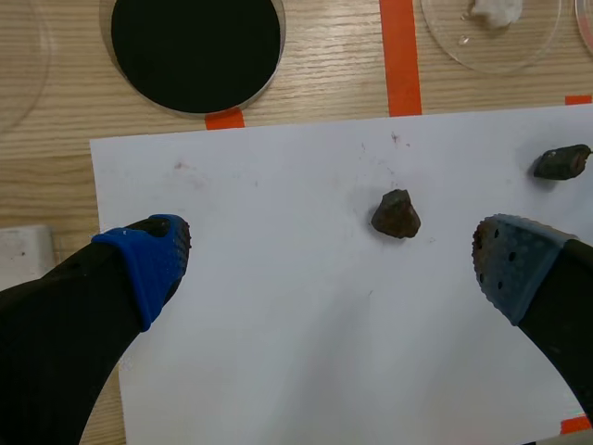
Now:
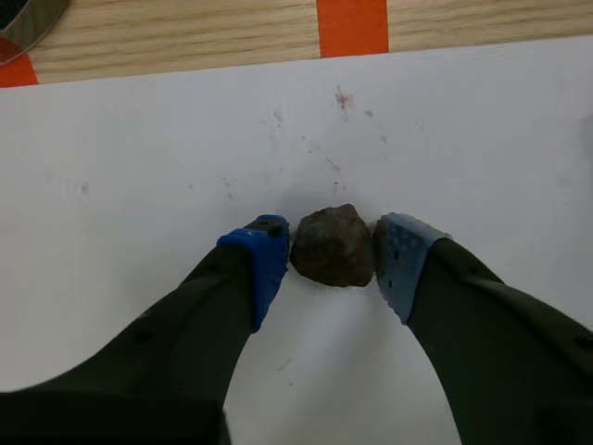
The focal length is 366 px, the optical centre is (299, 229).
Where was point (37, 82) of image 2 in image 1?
[244, 125]
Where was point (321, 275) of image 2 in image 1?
[391, 233]
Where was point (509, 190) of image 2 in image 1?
[485, 187]
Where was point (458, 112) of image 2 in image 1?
[456, 146]
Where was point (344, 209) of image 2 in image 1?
[404, 190]
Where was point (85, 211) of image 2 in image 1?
[260, 195]
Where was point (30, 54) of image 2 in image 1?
[242, 111]
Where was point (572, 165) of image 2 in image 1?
[514, 175]
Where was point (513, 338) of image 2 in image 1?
on the gripper
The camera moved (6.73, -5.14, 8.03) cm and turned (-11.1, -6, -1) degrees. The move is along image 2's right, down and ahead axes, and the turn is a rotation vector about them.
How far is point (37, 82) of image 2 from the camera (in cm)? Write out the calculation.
Same point in image 1: (244, 125)
Lens distortion: small
Corrected for the turn = (244, 125) rotated by (11.1, 6, 1) degrees = (283, 44)
Disparity in x = 283 - 37 = 246 px
Pixels from centre = 283 - 299 = -16 px
Depth = (focal length * move right - pixels from centre * move ahead) / disparity = (366 * 6.73 - (-16) * 8.03) / 246 = (2463.18 - (-128.48)) / 246 = 2591.66 / 246 = 10.5 cm
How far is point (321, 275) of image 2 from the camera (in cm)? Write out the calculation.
Same point in image 1: (391, 233)
Lens distortion: small
Corrected for the turn = (391, 233) rotated by (11.1, 6, 1) degrees = (436, 162)
Disparity in x = 436 - 321 = 115 px
Pixels from centre = 436 - 299 = 137 px
Depth = (focal length * move right - pixels from centre * move ahead) / disparity = (366 * 6.73 - 137 * 8.03) / 115 = (2463.18 - 1100.11) / 115 = 1363.07 / 115 = 11.9 cm
